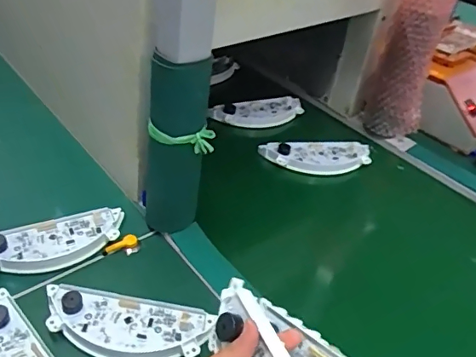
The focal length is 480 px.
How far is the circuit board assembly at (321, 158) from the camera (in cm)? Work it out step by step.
Endpoints: (258, 152), (370, 152)
True size ≈ 18.0 cm
Size in pixels = 370 − 258 = 112 px
Distance from the camera = focal length × true size ÷ size in pixels = 480 × 18.0 ÷ 112 = 77.1 cm
